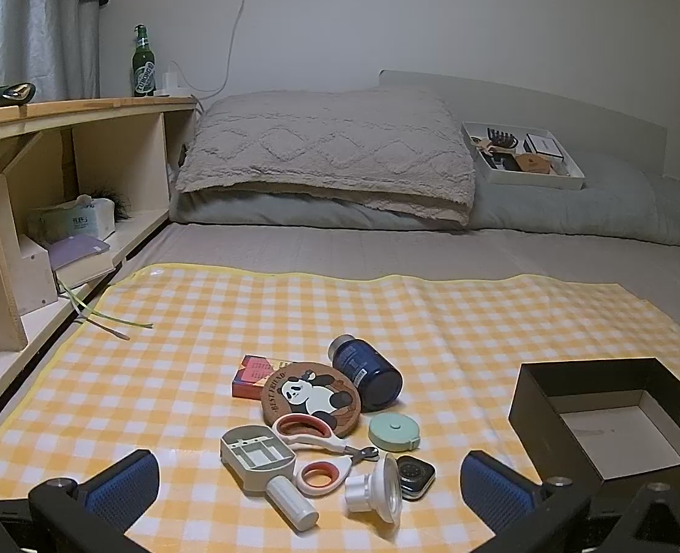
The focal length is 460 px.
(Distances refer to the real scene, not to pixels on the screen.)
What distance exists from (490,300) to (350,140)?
534mm

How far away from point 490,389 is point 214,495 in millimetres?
346

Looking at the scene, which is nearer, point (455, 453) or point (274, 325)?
point (455, 453)

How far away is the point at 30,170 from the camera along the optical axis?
81.6 centimetres

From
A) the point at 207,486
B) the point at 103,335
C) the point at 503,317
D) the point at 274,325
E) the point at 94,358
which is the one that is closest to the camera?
the point at 207,486

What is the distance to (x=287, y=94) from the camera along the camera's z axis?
1172mm

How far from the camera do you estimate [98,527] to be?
6.7cm

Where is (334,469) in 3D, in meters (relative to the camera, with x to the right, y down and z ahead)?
(-0.003, 0.163, 0.364)

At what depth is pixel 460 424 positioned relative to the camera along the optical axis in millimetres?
452

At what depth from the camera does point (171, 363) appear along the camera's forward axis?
50.5 cm

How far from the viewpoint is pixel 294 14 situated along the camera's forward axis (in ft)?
4.15

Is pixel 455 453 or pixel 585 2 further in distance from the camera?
pixel 585 2

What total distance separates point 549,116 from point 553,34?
31.1 centimetres

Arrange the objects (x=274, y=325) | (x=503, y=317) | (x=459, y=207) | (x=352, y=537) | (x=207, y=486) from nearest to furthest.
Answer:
(x=352, y=537) → (x=207, y=486) → (x=274, y=325) → (x=503, y=317) → (x=459, y=207)

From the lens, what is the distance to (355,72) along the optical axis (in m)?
1.34

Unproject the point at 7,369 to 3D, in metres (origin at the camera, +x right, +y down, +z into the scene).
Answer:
(-0.377, 0.092, 0.411)

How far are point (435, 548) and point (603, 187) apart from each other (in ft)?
4.21

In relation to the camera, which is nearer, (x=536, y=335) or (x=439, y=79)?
(x=536, y=335)

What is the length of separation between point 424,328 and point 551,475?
0.33m

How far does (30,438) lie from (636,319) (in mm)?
925

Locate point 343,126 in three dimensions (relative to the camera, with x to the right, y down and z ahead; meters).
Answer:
(0.013, -0.369, 1.084)

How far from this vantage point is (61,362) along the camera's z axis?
1.536 feet

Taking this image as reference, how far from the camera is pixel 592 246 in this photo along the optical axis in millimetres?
1115
